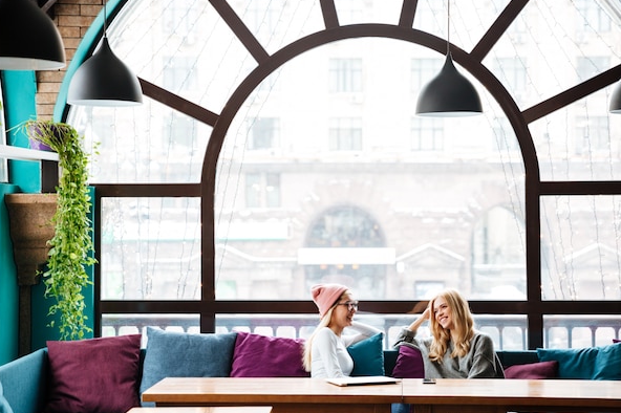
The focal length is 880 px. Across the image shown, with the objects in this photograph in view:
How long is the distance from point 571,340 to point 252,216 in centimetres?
241

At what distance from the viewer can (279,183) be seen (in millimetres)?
6242

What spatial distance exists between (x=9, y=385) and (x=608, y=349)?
3.62 m

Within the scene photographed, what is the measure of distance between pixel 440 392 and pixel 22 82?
3.73m

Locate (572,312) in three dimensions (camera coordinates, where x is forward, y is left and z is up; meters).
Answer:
(6.08, -1.82, -0.74)

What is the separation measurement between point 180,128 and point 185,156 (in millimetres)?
207

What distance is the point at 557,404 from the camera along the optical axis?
4.23 meters

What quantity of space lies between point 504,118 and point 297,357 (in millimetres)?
2228

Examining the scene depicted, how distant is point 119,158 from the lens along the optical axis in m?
6.33

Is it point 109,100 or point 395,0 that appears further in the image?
point 395,0

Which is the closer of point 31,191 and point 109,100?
point 109,100

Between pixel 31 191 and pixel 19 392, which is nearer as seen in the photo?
pixel 19 392

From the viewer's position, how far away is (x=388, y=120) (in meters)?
6.22

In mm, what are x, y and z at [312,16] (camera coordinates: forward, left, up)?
(6260, -11, 1363)

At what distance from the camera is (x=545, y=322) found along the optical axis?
20.1ft

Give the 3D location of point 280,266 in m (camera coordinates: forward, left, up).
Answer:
(6.26, 0.21, -0.43)

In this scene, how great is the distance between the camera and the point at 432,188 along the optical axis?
244 inches

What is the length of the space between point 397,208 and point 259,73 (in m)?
1.37

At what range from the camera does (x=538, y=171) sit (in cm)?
613

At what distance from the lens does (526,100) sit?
6.18 m

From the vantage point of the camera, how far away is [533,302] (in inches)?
240
